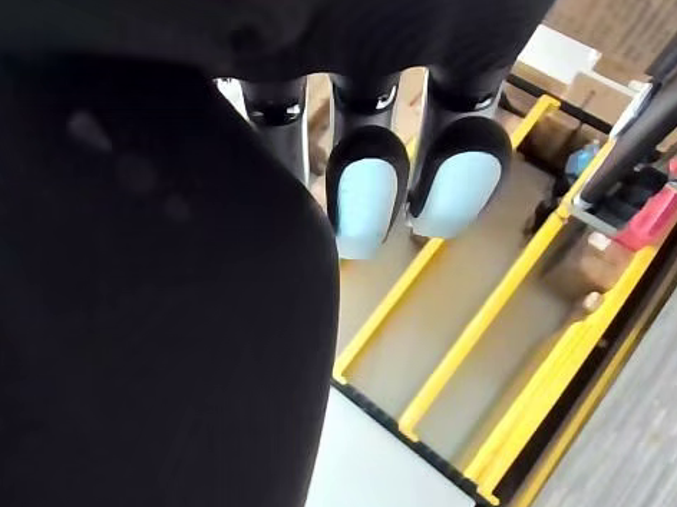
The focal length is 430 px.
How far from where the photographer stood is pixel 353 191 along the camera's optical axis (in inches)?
4.00

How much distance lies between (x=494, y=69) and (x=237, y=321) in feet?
0.235

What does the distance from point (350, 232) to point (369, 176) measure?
1.5cm

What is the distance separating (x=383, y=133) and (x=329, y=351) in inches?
2.17

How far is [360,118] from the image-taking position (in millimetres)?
109

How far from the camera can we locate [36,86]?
0.045 meters

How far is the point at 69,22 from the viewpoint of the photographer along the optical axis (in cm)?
4.2

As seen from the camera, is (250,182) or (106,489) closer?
(106,489)

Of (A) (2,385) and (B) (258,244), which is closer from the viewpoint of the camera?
(A) (2,385)

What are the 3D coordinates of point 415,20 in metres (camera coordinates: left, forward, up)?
(-0.011, 0.070, 0.034)

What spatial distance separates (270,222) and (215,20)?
0.084 feet

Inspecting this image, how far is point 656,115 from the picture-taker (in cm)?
117.8

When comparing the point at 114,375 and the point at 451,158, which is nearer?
the point at 114,375

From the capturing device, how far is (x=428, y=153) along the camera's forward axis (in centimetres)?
10.4

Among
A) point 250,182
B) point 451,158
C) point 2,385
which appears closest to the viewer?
point 2,385

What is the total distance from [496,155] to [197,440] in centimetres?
8.8

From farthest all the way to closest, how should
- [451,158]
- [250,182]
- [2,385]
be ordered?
[451,158]
[250,182]
[2,385]

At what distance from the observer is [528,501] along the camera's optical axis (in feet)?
5.952

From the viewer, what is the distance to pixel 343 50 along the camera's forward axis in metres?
0.071

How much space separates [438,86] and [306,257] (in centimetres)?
5.3

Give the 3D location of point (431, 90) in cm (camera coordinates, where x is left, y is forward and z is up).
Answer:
(-1.9, 10.1, 3.4)

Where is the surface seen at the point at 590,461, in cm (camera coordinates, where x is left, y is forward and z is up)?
(-92.4, 167.3, -77.7)

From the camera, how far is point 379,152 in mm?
100
